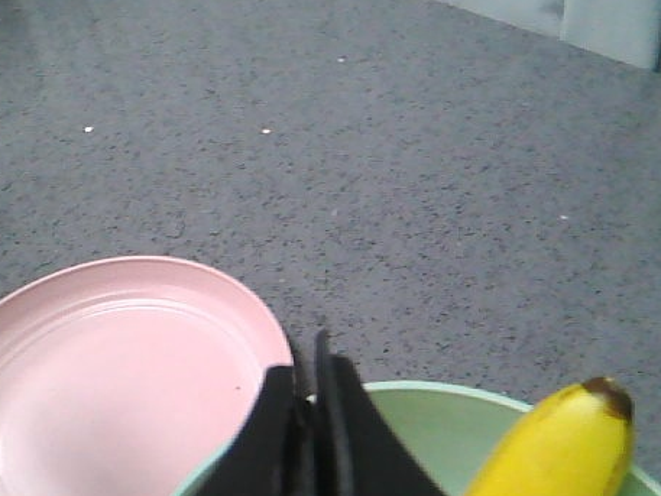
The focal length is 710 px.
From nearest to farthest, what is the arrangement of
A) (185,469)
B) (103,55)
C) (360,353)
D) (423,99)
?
1. (185,469)
2. (360,353)
3. (423,99)
4. (103,55)

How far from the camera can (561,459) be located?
0.232 metres

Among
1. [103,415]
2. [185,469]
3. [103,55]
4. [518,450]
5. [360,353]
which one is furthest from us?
[103,55]

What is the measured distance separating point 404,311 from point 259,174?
6.54 inches

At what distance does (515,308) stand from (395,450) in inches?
14.04

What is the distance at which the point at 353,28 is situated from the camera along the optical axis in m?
0.671

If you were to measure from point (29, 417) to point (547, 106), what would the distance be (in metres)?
0.430

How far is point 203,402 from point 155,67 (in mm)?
369

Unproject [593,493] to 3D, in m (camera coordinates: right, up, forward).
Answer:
(0.082, -0.076, 0.231)

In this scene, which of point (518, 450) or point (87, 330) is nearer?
point (518, 450)

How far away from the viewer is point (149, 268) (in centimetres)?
42.8

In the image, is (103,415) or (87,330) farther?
(87,330)

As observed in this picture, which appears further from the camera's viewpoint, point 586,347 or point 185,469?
point 586,347

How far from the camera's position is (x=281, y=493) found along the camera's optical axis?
0.077 meters

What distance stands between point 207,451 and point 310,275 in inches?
5.23

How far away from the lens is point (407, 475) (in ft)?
0.265

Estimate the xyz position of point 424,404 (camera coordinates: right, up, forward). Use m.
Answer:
(0.036, -0.060, 0.278)

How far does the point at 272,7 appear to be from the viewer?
2.325ft

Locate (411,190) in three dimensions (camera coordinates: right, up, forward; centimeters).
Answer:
(5.7, 4.1, 50.6)

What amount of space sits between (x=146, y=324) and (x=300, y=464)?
350 millimetres

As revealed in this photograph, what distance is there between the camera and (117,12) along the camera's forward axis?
0.721 meters

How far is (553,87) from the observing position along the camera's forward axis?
0.584 metres

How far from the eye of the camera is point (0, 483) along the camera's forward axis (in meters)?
0.356
